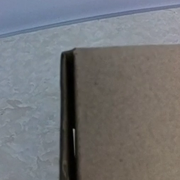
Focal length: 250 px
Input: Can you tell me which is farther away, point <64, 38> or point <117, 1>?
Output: point <117, 1>
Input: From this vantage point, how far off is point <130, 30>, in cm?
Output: 57.8
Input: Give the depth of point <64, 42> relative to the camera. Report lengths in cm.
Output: 53.8
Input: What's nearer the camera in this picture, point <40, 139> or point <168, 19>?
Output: point <40, 139>
